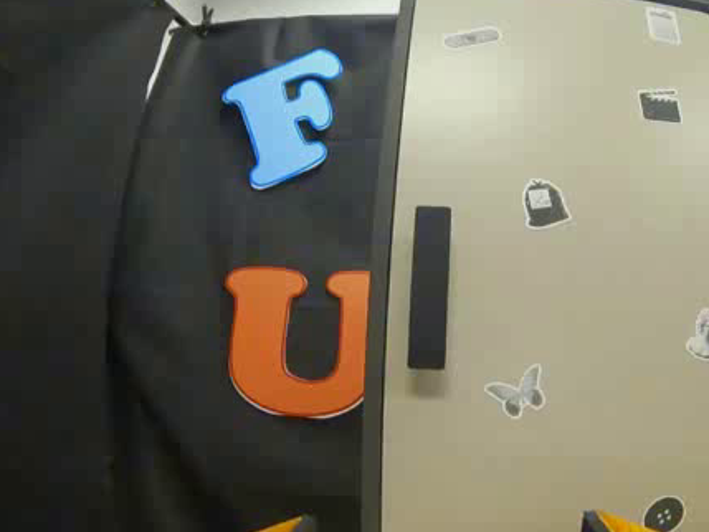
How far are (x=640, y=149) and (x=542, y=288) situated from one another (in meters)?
0.178

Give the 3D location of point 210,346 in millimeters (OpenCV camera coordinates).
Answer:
(-264, 159, 925)

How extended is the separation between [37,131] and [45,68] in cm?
13.4

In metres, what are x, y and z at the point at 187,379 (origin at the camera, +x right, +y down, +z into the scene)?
(-0.311, 0.226, 0.914)

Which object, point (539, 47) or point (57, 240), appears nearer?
point (539, 47)

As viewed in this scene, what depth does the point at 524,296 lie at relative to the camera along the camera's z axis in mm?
408

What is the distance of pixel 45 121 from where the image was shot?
2.632 ft

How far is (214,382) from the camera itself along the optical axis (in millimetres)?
907

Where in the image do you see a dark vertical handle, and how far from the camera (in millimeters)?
(428, 288), 408 millimeters

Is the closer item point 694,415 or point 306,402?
point 694,415

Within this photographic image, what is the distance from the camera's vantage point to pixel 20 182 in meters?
0.770

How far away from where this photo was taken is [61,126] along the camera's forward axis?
83.4 centimetres

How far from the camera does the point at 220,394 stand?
90.1cm

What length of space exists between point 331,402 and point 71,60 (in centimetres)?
85.6

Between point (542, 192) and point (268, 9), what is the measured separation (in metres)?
1.605

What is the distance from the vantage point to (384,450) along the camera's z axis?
39.7 centimetres

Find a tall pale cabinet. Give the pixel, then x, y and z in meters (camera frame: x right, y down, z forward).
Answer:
(571, 318), at (0.174, 0.048, 0.398)

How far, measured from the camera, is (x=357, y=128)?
0.993 metres

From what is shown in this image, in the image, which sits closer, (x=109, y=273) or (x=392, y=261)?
(x=392, y=261)
